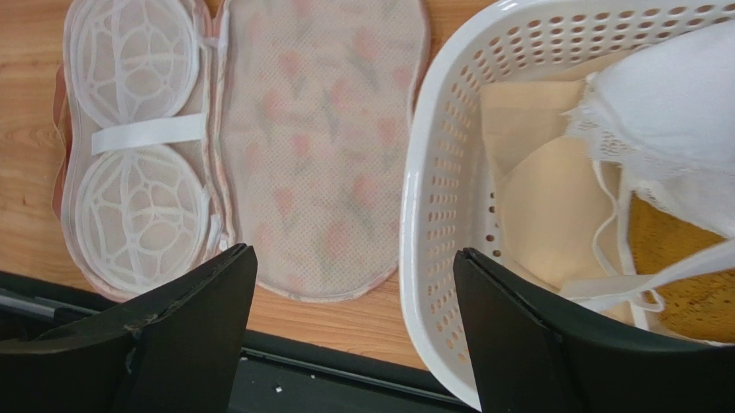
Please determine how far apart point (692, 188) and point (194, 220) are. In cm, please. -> 37.6 cm
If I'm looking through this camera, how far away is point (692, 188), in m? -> 0.209 m
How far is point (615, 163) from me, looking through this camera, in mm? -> 255 mm
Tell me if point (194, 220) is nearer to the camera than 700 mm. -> Yes
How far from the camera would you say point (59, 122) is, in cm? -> 46.8 cm
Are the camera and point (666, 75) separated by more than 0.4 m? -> No
